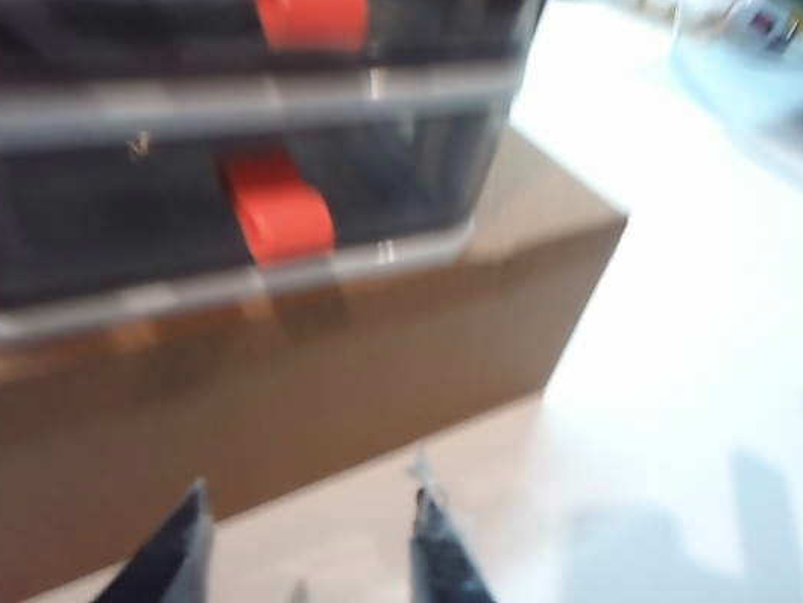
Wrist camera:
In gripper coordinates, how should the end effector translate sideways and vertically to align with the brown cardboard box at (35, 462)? 7.1 cm to the left, then 4.4 cm down
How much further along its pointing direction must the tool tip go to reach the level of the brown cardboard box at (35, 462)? about 5.0 cm
